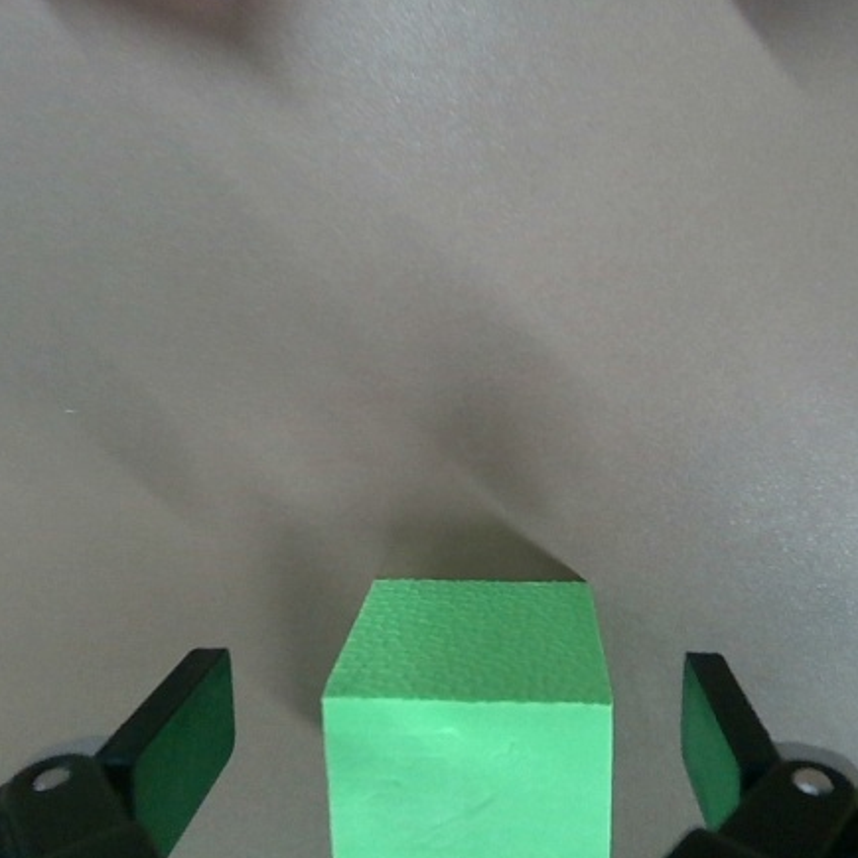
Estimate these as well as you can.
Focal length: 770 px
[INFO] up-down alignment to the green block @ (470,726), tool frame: Down: 0.3 centimetres
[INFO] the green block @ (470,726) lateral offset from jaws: Right: 0.3 centimetres
